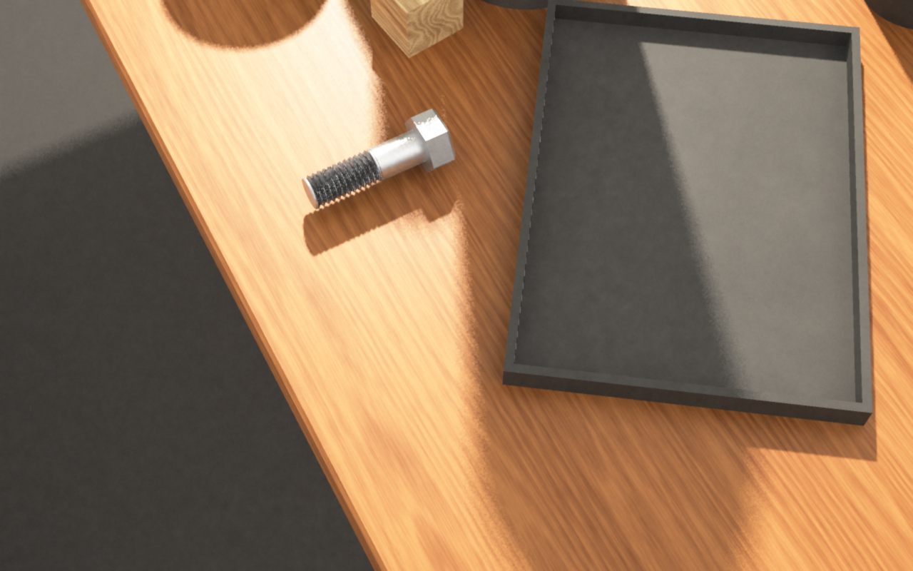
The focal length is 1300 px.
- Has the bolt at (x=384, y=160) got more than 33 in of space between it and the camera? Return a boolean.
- False
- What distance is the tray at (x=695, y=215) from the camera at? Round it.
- 23 in
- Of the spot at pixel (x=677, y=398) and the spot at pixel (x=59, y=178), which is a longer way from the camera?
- The spot at pixel (x=59, y=178)
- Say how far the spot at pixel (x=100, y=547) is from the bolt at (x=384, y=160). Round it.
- 34 in
